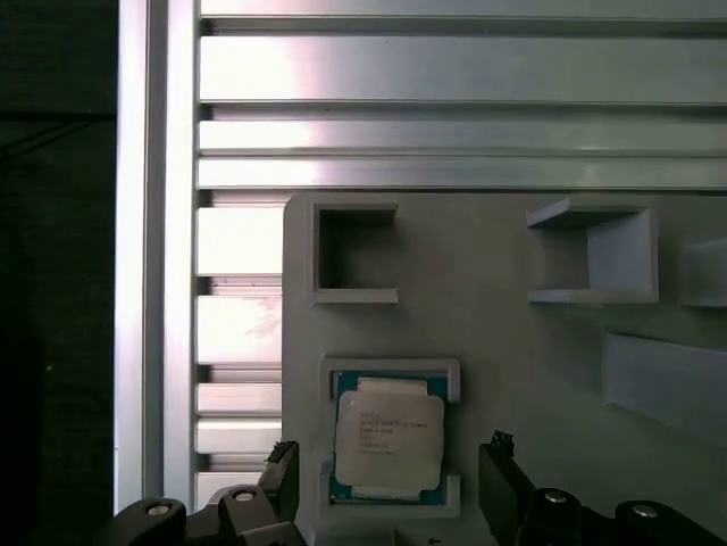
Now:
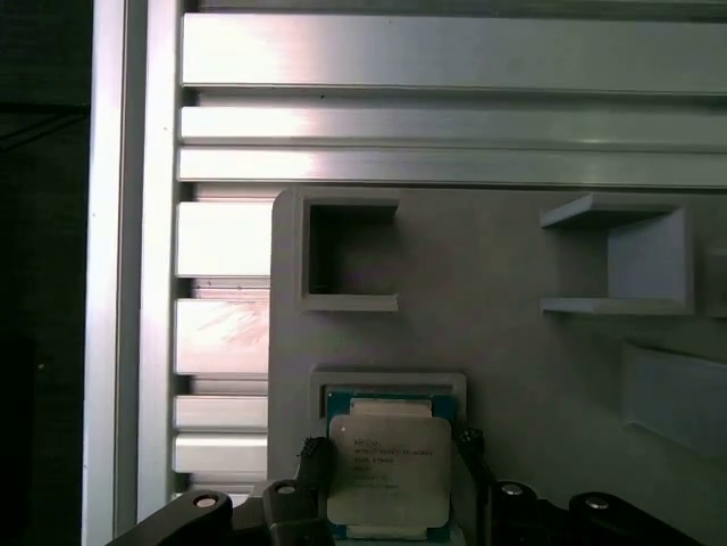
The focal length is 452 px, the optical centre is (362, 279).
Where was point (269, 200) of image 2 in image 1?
[281, 205]
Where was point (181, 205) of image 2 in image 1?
[199, 210]
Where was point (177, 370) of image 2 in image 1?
[199, 360]
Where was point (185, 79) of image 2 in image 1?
[202, 96]
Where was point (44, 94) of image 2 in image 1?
[49, 102]
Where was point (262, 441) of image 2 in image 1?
[277, 424]
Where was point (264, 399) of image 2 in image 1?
[278, 386]
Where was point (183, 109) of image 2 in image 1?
[201, 123]
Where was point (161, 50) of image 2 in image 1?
[180, 70]
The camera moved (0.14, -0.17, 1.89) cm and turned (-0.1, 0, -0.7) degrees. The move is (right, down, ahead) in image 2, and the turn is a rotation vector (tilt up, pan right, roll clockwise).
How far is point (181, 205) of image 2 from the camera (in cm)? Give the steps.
Match in image 1: (199, 210)
Lens distortion: small
Corrected for the turn = (199, 210) rotated by (0.1, 0, 0.7) degrees = (200, 207)
Disparity in x = 200 - 181 = 19 px
Pixels from centre = 200 - 362 = -162 px
Depth = (focal length * move right - pixels from centre * move ahead) / disparity = (452 * 0.14 - (-162) * 1.89) / 19 = (63.28 - (-306.18)) / 19 = 369.46 / 19 = 19.4 cm
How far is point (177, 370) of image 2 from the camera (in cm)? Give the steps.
Match in image 1: (199, 360)
Lens distortion: small
Corrected for the turn = (199, 360) rotated by (0.1, 0, 0.7) degrees = (198, 357)
Disparity in x = 198 - 177 = 21 px
Pixels from centre = 198 - 362 = -164 px
Depth = (focal length * move right - pixels from centre * move ahead) / disparity = (452 * 0.14 - (-164) * 1.89) / 21 = (63.28 - (-309.96)) / 21 = 373.24 / 21 = 17.8 cm
